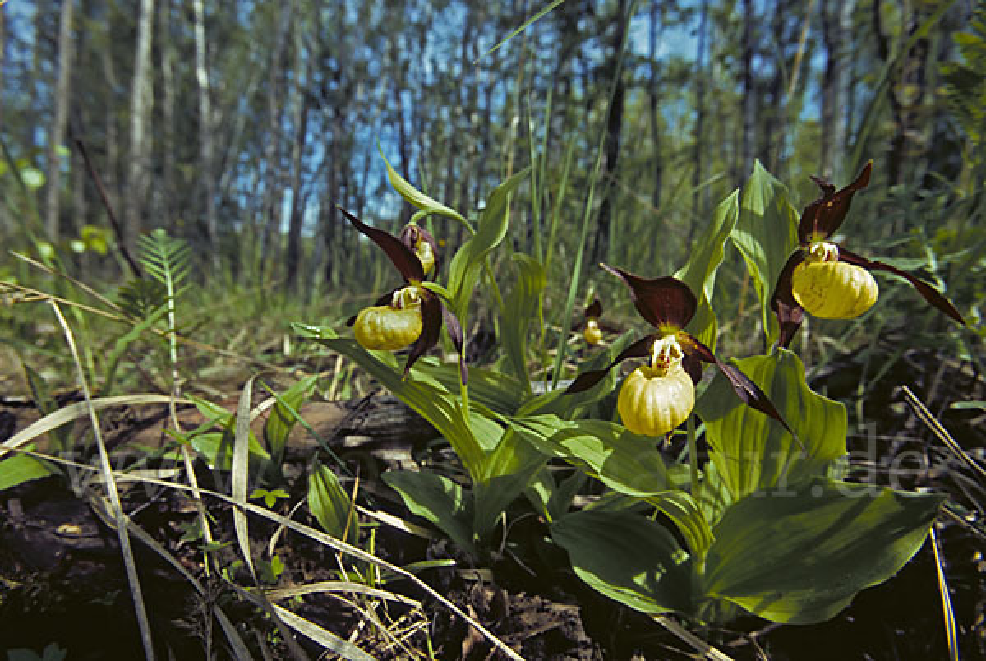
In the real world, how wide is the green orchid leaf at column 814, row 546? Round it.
6 cm

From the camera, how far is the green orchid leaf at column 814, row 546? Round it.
28 cm

